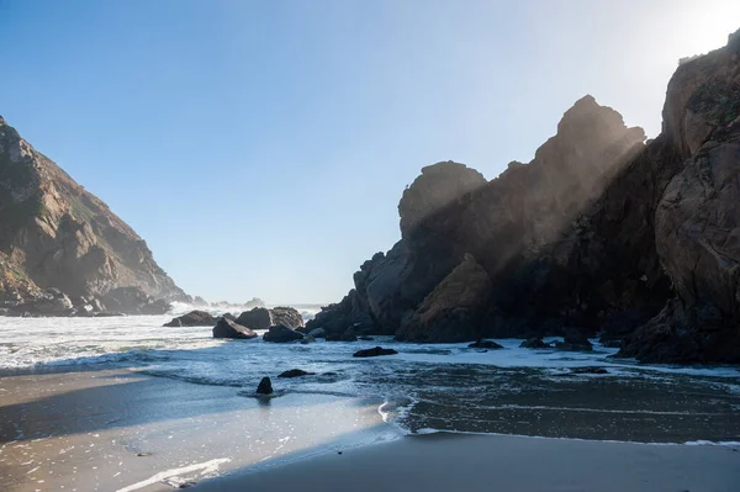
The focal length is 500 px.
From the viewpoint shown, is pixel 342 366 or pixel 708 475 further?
pixel 342 366

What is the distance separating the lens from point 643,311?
119 ft

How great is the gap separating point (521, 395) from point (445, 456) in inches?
275

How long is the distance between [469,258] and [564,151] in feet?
41.4

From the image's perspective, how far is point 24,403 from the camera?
42.1ft

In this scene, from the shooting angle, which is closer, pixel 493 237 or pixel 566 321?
pixel 566 321

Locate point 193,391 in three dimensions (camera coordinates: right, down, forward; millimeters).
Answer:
(-5472, 4500, 15578)

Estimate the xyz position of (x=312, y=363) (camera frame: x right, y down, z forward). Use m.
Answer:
(-2.85, 5.82, 25.05)

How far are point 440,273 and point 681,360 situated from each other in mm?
28709

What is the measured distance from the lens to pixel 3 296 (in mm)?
76562

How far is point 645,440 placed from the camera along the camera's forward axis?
8461mm

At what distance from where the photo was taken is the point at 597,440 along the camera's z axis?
8477 millimetres

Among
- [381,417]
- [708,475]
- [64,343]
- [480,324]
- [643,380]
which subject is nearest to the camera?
[708,475]

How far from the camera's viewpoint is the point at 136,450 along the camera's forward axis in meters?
8.54

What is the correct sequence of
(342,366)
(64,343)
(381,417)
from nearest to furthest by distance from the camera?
(381,417) → (342,366) → (64,343)

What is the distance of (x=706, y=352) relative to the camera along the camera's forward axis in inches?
826

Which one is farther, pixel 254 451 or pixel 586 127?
pixel 586 127

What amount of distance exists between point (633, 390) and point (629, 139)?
109 feet

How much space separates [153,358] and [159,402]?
13.9 meters

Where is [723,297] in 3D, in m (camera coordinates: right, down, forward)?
(14.46, 2.12, 20.62)

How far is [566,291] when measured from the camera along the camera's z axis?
4156cm

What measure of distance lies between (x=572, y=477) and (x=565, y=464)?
2.00ft

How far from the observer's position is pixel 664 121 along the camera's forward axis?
33312 mm
